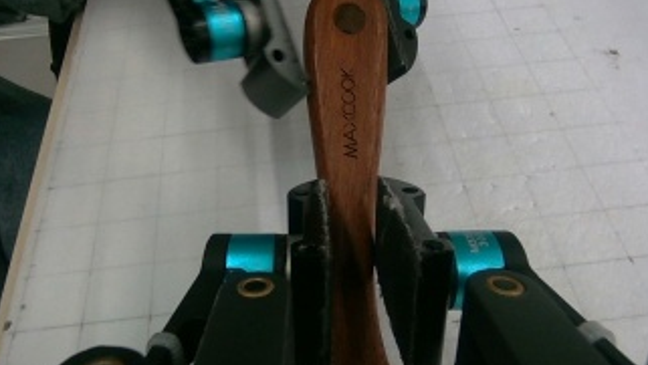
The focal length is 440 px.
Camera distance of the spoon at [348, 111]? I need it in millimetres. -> Depth: 101 mm.
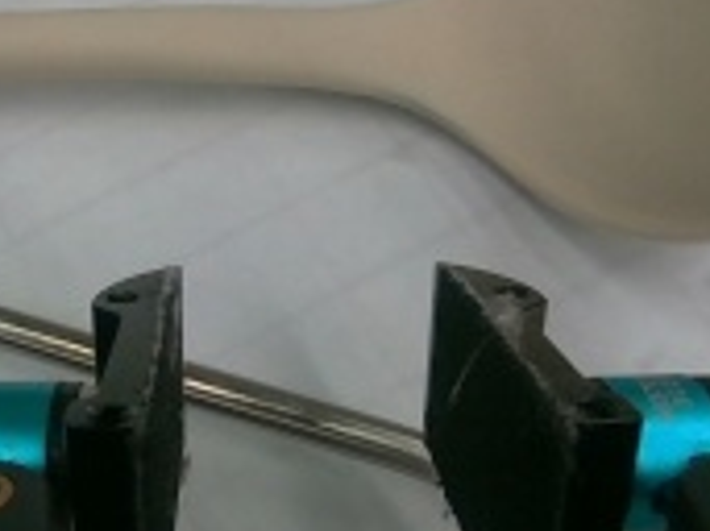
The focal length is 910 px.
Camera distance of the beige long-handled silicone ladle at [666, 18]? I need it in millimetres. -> Depth: 149 mm.
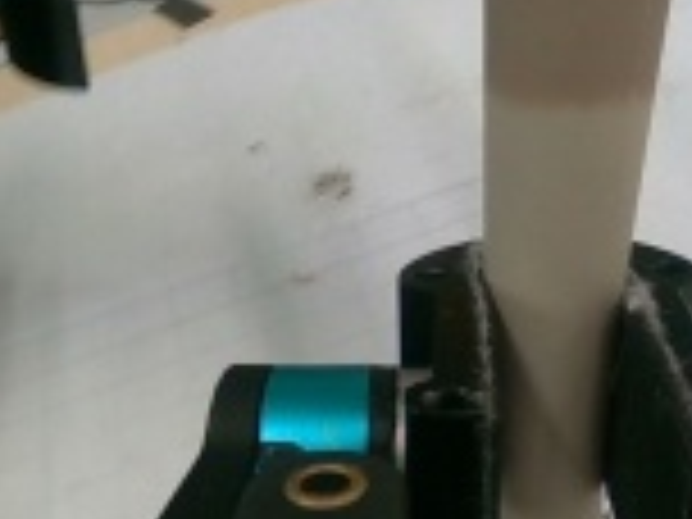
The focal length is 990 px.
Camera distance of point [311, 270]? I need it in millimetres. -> Depth: 362 mm.
